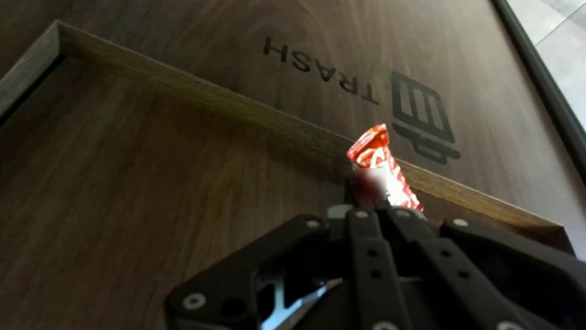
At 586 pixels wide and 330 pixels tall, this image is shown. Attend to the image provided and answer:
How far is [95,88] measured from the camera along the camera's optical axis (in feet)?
0.531

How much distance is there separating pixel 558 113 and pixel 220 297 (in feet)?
1.350

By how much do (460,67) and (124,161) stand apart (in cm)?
30.3

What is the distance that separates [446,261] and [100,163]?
0.428 ft

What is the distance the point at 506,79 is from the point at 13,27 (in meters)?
0.402

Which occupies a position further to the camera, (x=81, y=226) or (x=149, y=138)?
(x=149, y=138)

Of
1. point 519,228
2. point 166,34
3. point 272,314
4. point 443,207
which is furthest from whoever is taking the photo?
point 519,228

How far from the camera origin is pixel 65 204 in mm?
127

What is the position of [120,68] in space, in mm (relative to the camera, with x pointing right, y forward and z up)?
(-84, 171, 47)

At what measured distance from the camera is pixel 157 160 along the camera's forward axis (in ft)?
0.505

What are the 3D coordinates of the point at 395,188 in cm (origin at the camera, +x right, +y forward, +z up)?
(4.6, 15.5, -1.0)

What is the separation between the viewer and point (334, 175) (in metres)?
0.200

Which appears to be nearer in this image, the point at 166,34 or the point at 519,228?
the point at 166,34

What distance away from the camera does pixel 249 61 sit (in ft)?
0.651

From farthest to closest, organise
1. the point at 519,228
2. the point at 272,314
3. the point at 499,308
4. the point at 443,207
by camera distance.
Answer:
the point at 519,228 > the point at 443,207 > the point at 272,314 > the point at 499,308

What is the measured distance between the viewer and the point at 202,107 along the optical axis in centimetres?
18.4

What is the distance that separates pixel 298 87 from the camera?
0.206m

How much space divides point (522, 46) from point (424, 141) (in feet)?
1.014

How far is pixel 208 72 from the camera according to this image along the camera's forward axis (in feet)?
0.590

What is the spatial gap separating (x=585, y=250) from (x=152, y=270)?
29.3 cm

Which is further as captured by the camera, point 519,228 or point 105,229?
point 519,228

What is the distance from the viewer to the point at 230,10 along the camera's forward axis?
0.215 m

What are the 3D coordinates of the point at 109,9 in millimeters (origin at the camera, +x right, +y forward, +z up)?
(-90, 173, 76)
